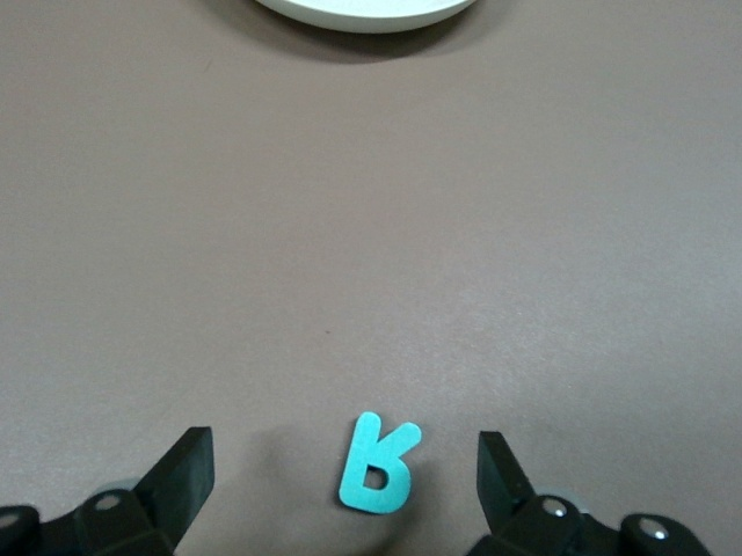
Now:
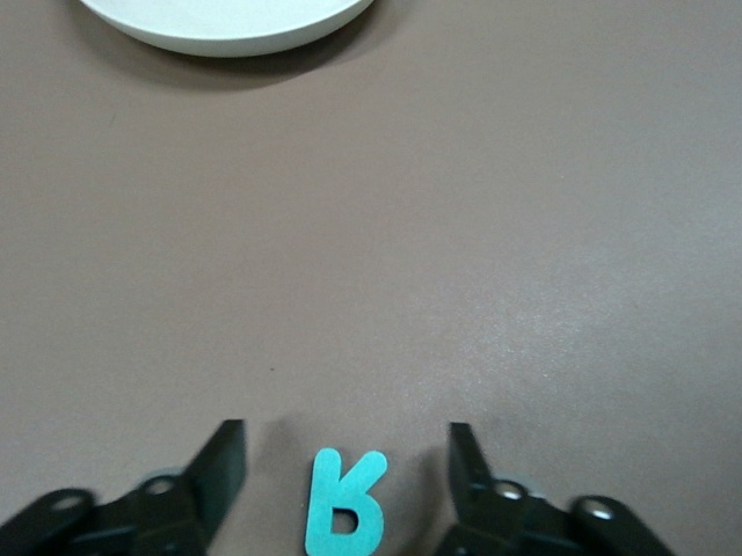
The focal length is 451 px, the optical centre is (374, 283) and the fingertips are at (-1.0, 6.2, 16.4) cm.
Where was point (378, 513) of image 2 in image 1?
[407, 477]
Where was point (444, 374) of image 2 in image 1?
[480, 368]
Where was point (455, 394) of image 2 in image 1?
[487, 387]
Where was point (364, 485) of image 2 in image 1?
[398, 451]
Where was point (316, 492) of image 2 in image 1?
[354, 448]
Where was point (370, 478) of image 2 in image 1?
[404, 446]
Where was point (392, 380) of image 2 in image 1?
[433, 363]
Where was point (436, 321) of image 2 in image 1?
[481, 318]
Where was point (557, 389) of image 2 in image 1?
[577, 401]
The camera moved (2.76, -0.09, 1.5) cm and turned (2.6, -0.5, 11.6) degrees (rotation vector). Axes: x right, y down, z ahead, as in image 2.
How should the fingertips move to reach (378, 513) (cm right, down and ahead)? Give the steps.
Same point in image 1: (407, 477)
Lens distortion: small
Corrected for the turn = (407, 477) rotated by (-2.6, 0.5, -11.6) degrees = (453, 491)
Disparity in x = 453 - 378 = 75 px
Pixels from centre = 453 - 374 = 79 px
Depth = (focal length × move right - pixels from centre × move ahead) / disparity = (451 × 2.76 - 79 × 1.5) / 75 = (1244.76 - 118.5) / 75 = 1126.26 / 75 = 15.0 cm
Right of the camera = (x - centre x) × depth / focal length = (378 - 374) × 15.0 / 451 = 0.1 cm
Down from the camera = (y - centre y) × depth / focal length = (513 - 283) × 15.0 / 451 = 7.6 cm
From the fingertips = (right, down, depth) - fingertips = (0.1, 7.6, 15.0) - (-1.0, 6.2, 16.4) = (1.1, 1.4, -1.4) cm
If I closed now, would that point be between the fingertips? maybe
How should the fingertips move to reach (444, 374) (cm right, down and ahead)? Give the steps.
Same point in image 1: (480, 368)
Lens distortion: small
Corrected for the turn = (480, 368) rotated by (-2.6, 0.5, -11.6) degrees = (502, 366)
Disparity in x = 502 - 444 = 58 px
Pixels from centre = 502 - 374 = 128 px
Depth = (focal length × move right - pixels from centre × move ahead) / disparity = (451 × 2.76 - 128 × 1.5) / 58 = (1244.76 - 192) / 58 = 1052.76 / 58 = 18.2 cm
Right of the camera = (x - centre x) × depth / focal length = (444 - 374) × 18.2 / 451 = 2.8 cm
Down from the camera = (y - centre y) × depth / focal length = (374 - 283) × 18.2 / 451 = 3.7 cm
From the fingertips = (right, down, depth) - fingertips = (2.8, 3.7, 18.2) - (-1.0, 6.2, 16.4) = (3.8, -2.5, 1.8) cm
If I closed now, would that point be between the fingertips? no
